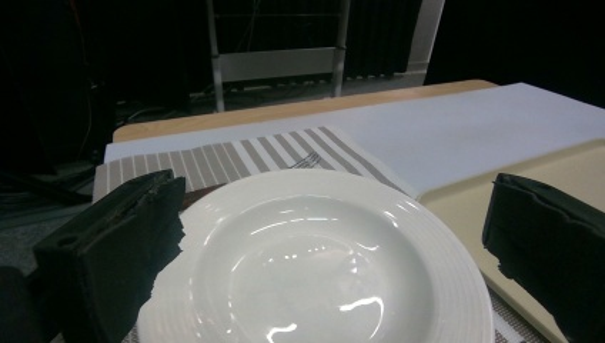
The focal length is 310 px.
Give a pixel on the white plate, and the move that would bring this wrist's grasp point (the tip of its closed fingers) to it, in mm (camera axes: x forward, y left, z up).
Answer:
(314, 265), offset (120, 0, -63)

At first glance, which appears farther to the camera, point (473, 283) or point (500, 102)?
point (500, 102)

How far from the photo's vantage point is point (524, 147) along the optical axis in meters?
0.42

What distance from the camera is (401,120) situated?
0.48 meters

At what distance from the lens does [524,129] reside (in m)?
0.48

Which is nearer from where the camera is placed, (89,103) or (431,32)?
(89,103)

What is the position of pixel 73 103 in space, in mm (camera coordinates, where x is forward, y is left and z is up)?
(1165, 869, 259)

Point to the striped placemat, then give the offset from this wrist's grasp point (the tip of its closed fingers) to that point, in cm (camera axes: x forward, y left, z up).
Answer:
[236,153], offset (25.8, 8.9, 2.9)

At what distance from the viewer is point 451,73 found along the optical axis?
1391 mm

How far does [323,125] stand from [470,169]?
7.88 inches

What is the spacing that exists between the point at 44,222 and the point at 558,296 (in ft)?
4.66

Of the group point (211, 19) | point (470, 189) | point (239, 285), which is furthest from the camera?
point (211, 19)

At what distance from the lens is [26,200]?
113.9 cm

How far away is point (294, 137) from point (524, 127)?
363mm

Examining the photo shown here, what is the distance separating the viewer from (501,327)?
207 millimetres

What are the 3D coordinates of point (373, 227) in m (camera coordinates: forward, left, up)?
(0.251, -0.057, -0.045)

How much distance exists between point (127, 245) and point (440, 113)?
0.53 metres

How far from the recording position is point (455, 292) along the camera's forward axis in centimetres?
19.2

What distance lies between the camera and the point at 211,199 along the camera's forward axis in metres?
0.25
